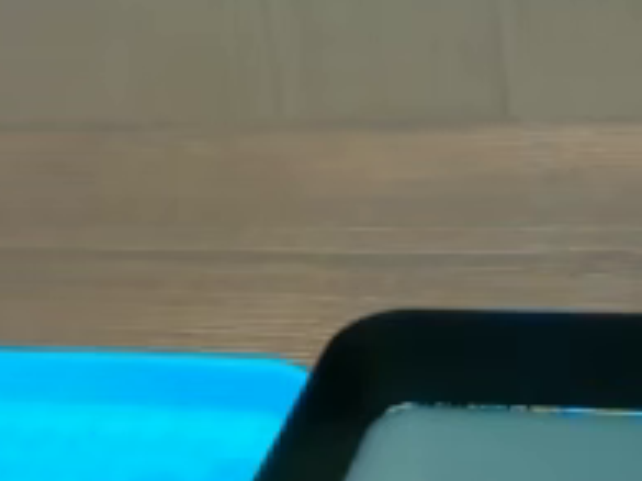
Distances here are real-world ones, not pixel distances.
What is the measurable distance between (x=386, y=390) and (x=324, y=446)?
40 millimetres

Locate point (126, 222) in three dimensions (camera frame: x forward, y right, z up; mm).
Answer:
(609, -102, 11)

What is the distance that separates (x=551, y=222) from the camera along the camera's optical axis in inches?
20.58

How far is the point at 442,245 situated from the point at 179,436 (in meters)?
0.16

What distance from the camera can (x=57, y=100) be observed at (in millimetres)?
745

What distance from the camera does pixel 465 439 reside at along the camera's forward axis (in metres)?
0.39

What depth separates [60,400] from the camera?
46.2 cm

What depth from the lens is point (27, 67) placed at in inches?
29.19

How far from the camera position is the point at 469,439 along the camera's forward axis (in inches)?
15.18

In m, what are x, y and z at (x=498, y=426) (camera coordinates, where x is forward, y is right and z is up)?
(0.388, 0.066, -0.068)

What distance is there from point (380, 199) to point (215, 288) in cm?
10.7

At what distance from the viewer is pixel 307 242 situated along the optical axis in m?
0.55

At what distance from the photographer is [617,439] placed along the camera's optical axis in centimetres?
36.9

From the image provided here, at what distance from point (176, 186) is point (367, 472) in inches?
11.66

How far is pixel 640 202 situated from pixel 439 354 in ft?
0.59

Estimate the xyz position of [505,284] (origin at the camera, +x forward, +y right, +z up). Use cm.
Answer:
(47.9, 8.4, -2.0)

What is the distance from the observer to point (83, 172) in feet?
2.23

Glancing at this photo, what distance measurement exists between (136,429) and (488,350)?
0.463ft
